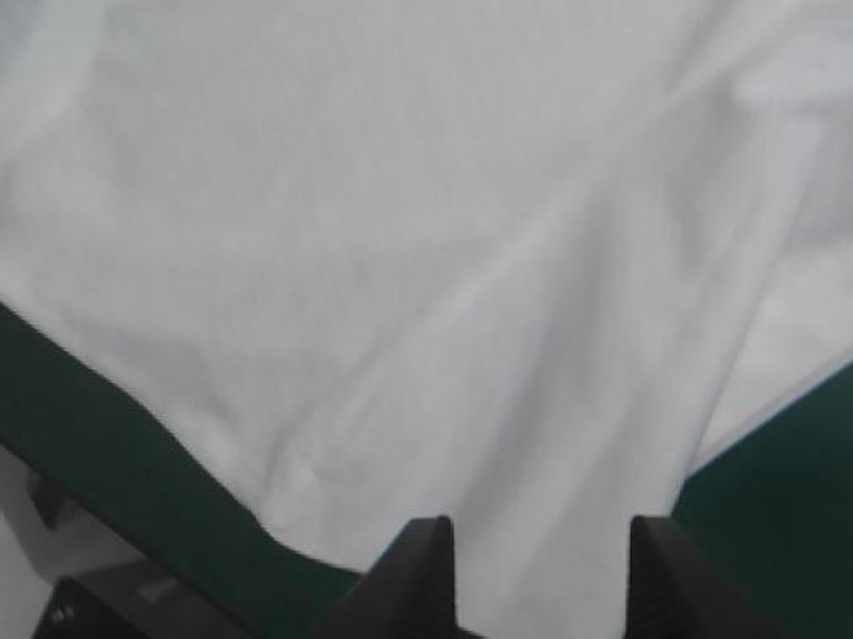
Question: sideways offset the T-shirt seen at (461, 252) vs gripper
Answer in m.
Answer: 0.021 meters left or so.

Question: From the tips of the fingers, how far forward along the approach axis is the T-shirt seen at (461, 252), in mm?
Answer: Around 135 millimeters to go.

